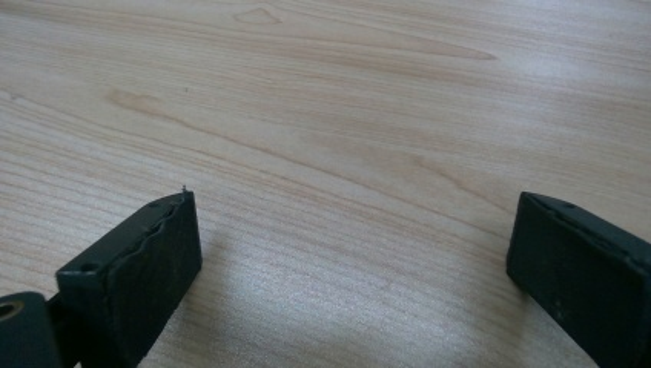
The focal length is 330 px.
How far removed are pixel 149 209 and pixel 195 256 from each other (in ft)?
0.077

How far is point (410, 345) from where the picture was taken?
0.087m

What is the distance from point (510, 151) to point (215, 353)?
11.2 centimetres

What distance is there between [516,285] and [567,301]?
0.027 metres

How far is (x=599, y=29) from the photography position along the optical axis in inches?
5.66

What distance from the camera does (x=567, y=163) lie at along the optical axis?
4.44 inches

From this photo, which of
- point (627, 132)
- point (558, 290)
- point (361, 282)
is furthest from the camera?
point (627, 132)

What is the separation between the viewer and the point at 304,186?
109mm

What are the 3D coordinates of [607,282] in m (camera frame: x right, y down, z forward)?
(0.051, 0.018, 0.059)

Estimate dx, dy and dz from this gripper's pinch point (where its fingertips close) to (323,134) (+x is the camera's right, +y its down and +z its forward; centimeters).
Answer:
(-0.9, -2.4, 0.6)

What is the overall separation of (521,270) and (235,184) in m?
0.085

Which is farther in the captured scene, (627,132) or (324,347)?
(627,132)

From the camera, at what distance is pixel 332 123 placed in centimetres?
12.1

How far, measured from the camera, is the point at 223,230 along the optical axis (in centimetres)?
10.2

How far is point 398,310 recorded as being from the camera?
91 millimetres

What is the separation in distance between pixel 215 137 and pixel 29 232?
0.063 meters

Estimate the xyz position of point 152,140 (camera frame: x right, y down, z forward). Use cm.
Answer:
(-6.1, -1.5, 11.8)

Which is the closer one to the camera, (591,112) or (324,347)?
(324,347)

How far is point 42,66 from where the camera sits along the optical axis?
0.442 ft

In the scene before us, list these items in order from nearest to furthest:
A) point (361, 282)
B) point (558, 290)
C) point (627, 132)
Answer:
point (558, 290), point (361, 282), point (627, 132)

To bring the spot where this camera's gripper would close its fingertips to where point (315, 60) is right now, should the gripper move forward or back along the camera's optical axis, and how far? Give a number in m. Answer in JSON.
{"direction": "forward", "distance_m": 0.023}

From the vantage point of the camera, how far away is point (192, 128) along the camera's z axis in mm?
120

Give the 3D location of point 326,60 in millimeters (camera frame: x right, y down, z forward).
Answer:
(1, -50, 136)

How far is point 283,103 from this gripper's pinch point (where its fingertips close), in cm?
4.6

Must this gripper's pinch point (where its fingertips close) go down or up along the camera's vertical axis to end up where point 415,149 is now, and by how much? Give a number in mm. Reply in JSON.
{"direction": "up", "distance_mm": 18}

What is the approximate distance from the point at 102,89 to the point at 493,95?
15.1 centimetres
